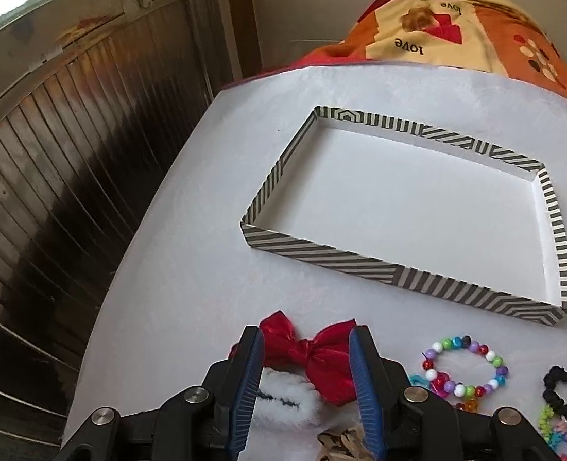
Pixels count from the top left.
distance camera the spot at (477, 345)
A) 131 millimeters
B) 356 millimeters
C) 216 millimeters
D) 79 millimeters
C) 216 millimeters
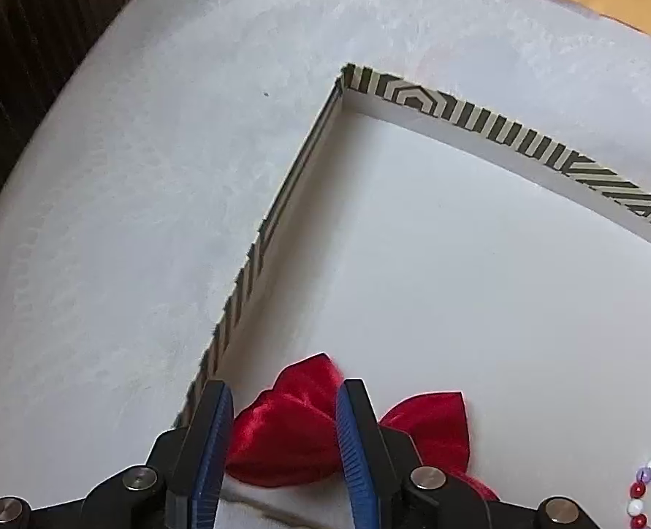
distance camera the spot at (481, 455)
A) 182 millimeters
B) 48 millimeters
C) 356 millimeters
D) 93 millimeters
A) 182 millimeters
